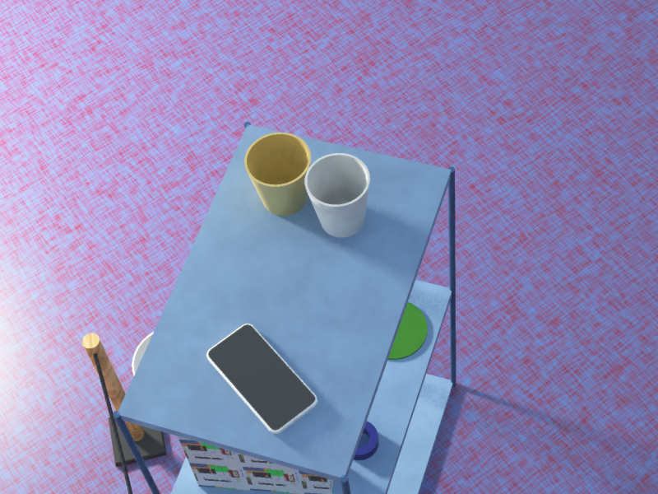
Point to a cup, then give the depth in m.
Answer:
(279,168), 1.797 m

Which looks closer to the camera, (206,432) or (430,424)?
(206,432)

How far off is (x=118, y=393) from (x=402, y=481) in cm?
49.6

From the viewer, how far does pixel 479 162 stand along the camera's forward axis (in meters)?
2.597

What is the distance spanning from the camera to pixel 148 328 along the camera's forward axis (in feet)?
8.065

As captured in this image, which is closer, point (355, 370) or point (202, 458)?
point (355, 370)

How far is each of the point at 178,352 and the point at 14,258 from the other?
0.978m

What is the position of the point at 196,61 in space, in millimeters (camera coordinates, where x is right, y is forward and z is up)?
(-276, 2795, 388)

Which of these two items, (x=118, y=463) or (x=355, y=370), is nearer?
(x=355, y=370)

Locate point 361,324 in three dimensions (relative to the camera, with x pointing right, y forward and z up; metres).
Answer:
(0.041, 1.687, -0.098)

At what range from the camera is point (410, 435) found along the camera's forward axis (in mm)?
2284

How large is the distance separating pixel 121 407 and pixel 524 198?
1.127m

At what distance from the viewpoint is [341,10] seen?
2838mm

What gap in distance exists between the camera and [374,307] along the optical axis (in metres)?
1.699

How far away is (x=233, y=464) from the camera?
184.3 centimetres

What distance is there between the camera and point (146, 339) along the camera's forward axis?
239.8 cm

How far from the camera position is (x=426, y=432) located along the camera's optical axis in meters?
2.285

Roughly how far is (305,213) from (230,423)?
31.5cm
